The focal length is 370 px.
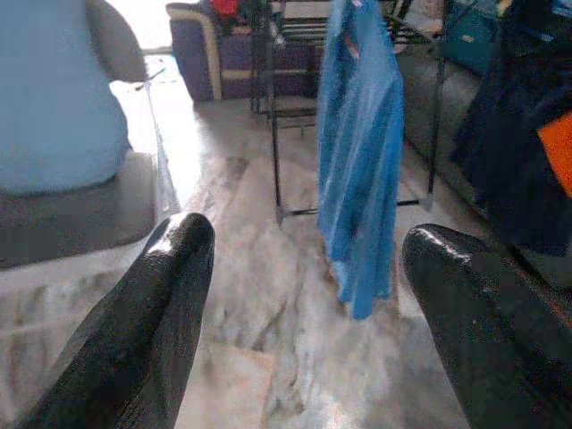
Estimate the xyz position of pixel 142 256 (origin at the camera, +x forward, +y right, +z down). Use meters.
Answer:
(0.075, -0.030, 0.008)

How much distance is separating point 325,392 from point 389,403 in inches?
5.55

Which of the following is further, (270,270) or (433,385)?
(270,270)

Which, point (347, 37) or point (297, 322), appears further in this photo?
point (297, 322)

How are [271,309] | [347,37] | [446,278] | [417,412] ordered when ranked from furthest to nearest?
1. [271,309]
2. [417,412]
3. [347,37]
4. [446,278]

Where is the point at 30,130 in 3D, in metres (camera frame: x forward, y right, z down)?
(0.637, -0.460, -0.155)

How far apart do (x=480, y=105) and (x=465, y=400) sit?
954 millimetres

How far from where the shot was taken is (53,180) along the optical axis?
2.234 ft

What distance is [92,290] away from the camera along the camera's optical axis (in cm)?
98.0

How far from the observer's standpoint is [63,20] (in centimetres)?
60.8

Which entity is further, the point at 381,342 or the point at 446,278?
the point at 381,342

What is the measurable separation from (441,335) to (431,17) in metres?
1.46

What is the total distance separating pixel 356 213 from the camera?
2.162 ft

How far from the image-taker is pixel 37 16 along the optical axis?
0.59 metres

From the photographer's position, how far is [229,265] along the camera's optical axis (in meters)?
1.06

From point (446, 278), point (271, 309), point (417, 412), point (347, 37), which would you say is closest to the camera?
point (446, 278)

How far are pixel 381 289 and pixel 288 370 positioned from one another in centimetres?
33.3

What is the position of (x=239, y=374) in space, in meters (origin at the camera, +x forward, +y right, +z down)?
(0.827, -0.109, 0.367)

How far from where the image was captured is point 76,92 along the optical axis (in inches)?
25.18

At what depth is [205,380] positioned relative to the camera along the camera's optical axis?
81.5 centimetres

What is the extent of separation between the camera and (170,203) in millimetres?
822

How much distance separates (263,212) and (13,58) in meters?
0.79

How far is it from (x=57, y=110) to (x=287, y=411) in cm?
75.0
